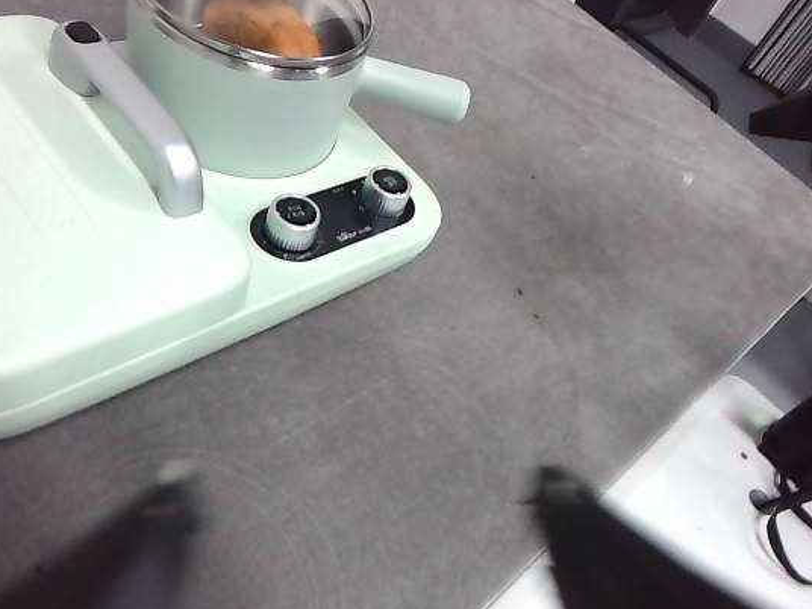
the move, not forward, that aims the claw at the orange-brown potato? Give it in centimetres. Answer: I'd say 7.1cm left and 9.9cm up.
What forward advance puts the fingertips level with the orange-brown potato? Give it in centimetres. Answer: Still 37.0cm.
